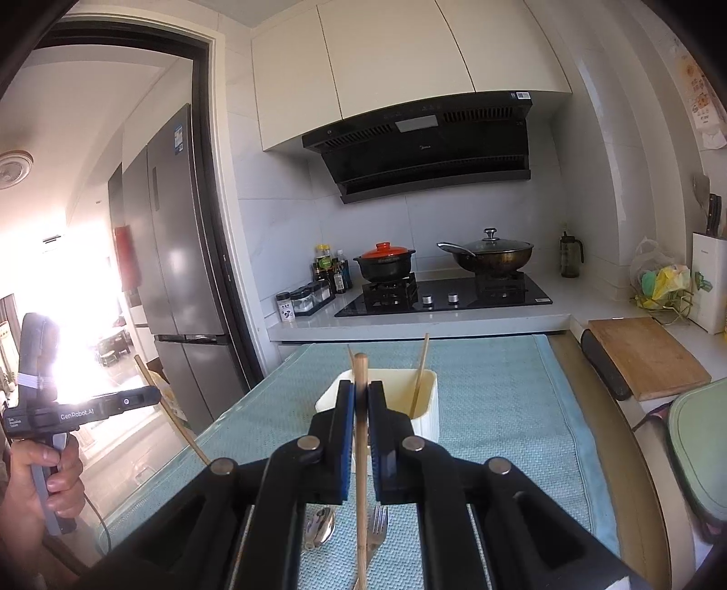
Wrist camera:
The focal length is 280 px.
**Question:** Estimate the distance between the camera and the fork. [cm] Reply in plain English.
**Answer:** Looks like 28.1 centimetres.

**Question:** From this photo, how wide is the red-lidded pot (cm)? Reply in plain English.
**Answer:** I'd say 19.9 centimetres.

